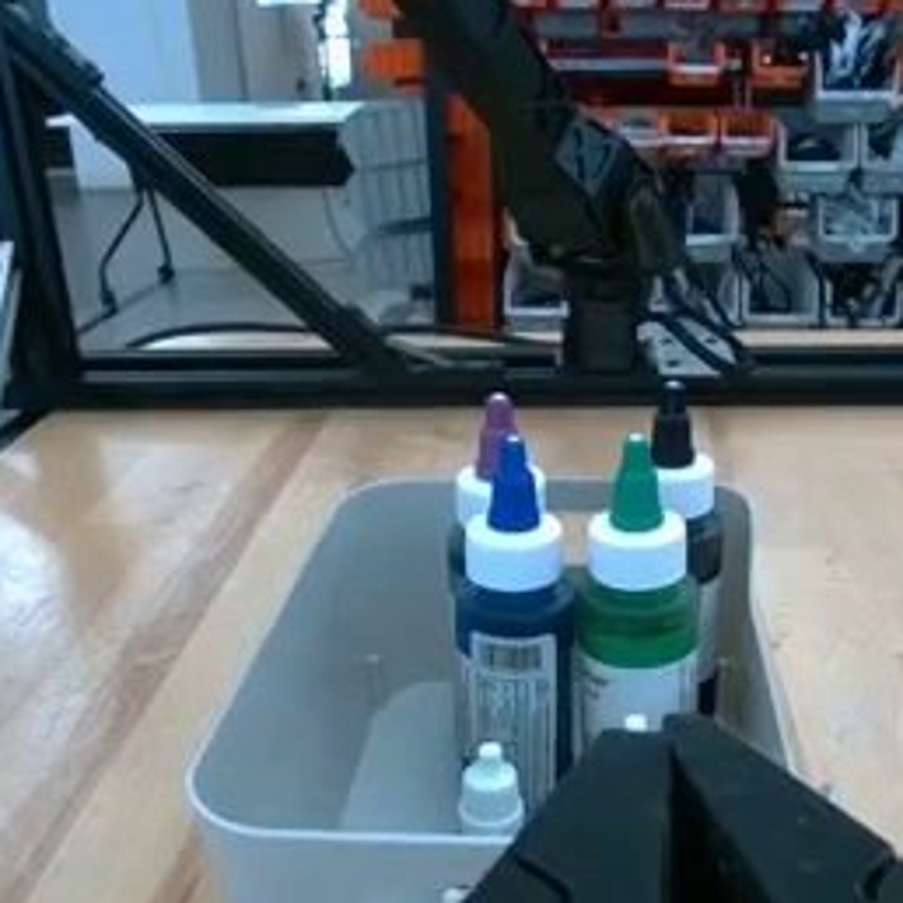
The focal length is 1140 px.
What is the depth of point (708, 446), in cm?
65.3
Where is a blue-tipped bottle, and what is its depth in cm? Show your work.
Pixel: (512, 596)
Edges: (456, 624), (575, 624)
Span in the image = 575 - 456 = 119 px
Real span ≈ 3.4 cm
Distance from the camera = focal length · real span / span in the image = 1140 · 3.4 / 119 = 32.6 cm
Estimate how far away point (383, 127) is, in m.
2.608
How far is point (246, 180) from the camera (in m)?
4.338
